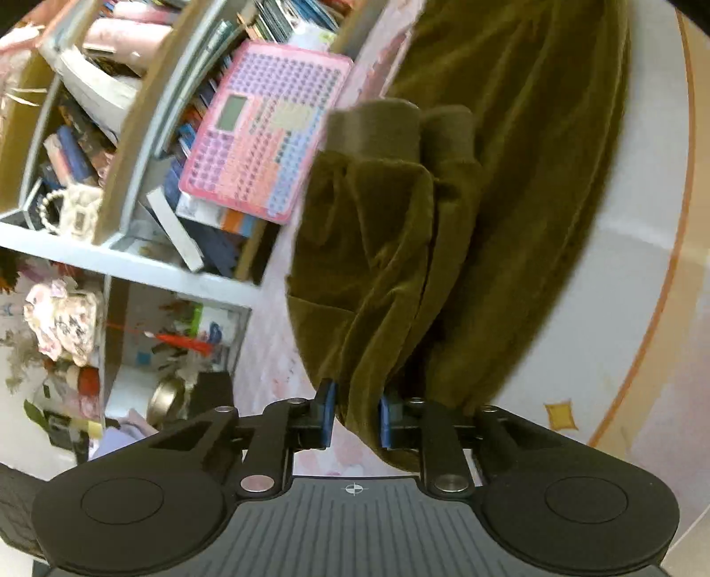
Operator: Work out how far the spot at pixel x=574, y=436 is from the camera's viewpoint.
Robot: 9.3 cm.
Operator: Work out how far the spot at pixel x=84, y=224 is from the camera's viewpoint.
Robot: 42.1 cm.
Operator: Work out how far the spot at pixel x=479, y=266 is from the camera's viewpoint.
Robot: 14.0 cm.
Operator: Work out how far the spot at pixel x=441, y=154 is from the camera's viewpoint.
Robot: 13.6 cm.
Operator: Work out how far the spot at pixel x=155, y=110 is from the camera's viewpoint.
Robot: 46.3 cm.
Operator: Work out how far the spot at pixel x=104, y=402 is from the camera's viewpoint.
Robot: 60.7 cm.
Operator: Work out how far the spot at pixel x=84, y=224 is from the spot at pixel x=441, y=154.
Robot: Roughly 58.9 cm.
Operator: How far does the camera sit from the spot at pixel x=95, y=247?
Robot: That's 43.6 cm.
